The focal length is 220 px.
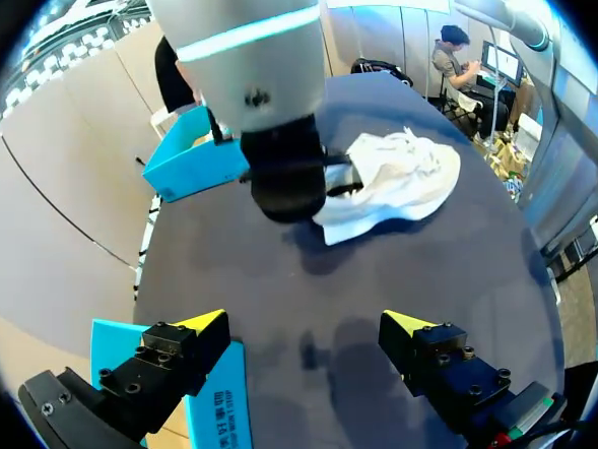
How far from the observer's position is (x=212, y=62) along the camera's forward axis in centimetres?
8.5

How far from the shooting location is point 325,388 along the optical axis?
24.7 centimetres

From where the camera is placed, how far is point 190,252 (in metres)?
0.456

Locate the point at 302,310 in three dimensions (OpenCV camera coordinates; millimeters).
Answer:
(4, 138, 327)

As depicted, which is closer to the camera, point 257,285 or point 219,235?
point 257,285

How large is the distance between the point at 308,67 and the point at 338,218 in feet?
0.765

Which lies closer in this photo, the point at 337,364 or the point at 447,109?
the point at 337,364

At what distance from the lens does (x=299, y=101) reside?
0.406 ft

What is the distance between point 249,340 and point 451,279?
35.7 cm

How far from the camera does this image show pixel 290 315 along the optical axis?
1.070 ft

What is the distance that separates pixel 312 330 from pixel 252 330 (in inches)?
4.05

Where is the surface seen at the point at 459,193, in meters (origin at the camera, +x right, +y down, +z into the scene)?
(0.348, -0.072, 0.370)

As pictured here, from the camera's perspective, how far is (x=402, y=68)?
161.8 centimetres

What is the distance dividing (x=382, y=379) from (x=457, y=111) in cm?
256.6

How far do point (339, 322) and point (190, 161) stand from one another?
496 mm

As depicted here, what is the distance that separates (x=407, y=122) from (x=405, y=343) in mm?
657

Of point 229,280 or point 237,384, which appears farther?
point 229,280

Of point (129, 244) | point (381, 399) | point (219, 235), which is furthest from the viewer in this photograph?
point (129, 244)

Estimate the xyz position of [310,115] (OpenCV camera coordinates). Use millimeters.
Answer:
(9, -91, 162)

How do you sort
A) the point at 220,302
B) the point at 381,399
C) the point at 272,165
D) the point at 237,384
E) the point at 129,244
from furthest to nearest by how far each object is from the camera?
the point at 129,244 > the point at 220,302 > the point at 237,384 > the point at 381,399 > the point at 272,165

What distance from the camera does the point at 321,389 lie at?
9.74 inches

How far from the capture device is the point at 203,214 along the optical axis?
514 mm

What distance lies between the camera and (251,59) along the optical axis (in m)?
0.087
